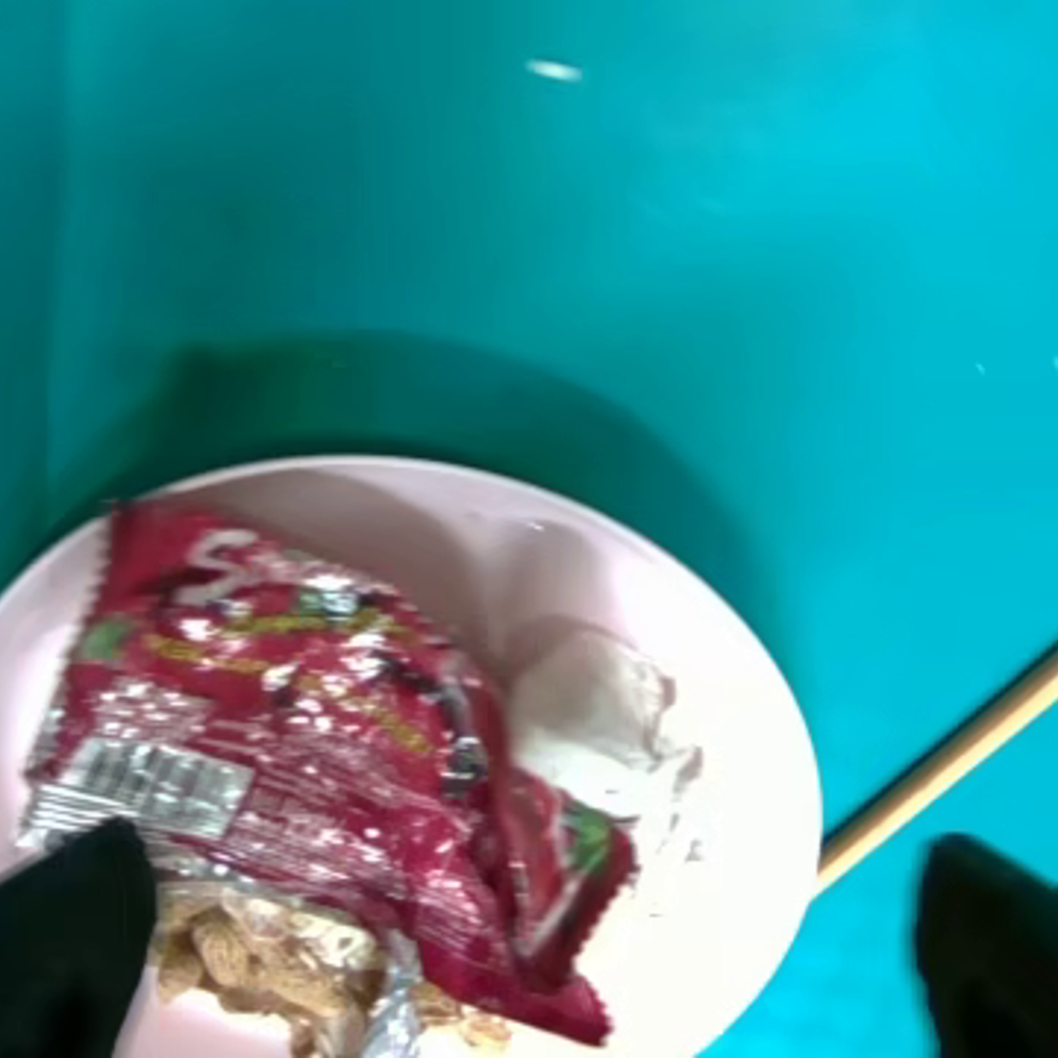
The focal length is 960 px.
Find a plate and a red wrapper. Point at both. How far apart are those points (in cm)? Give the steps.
Plate: at (512, 562), depth ≈ 18.4 cm
Red wrapper: at (277, 721), depth ≈ 18.3 cm
Offset in the image plane ≈ 5.4 cm
Depth offset = 18.4 - 18.3 = 0.1 cm
Distance = sqrt(offset in the image plane^2 + depth offset^2) = sqrt(5.4^2 + 0.1^2) = 5.4 cm
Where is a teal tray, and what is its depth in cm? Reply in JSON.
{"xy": [891, 283], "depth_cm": 17.5}
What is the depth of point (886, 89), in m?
0.16
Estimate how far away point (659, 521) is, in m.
0.19
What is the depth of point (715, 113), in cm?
16.2
